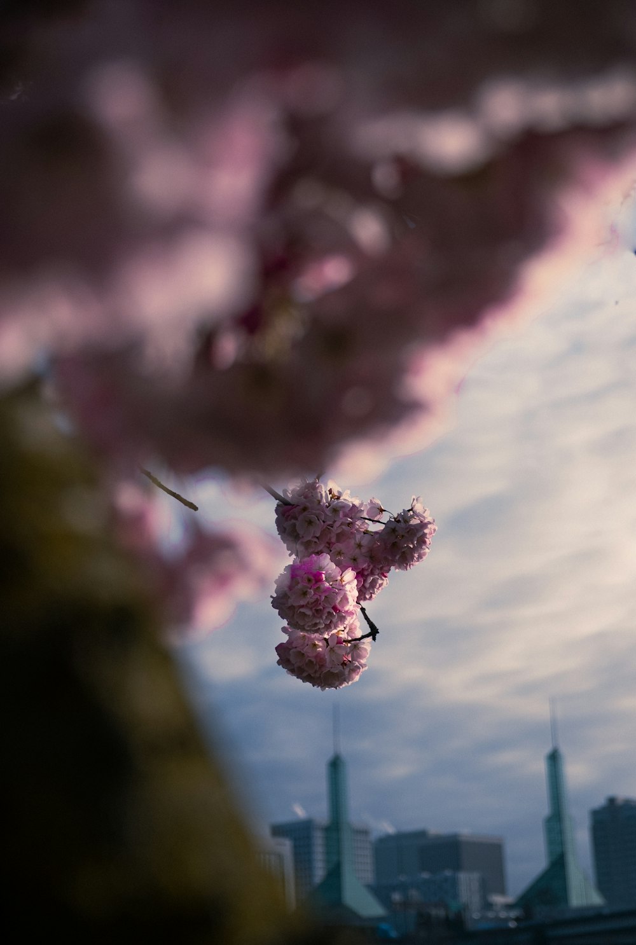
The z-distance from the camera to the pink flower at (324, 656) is 143.0cm.
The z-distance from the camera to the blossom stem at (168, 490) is 126.3cm.
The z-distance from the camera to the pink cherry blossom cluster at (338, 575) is 142.7cm.
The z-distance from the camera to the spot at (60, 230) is 116.5cm.
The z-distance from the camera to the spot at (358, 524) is 144.9cm.
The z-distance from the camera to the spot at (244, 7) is 116.4cm.
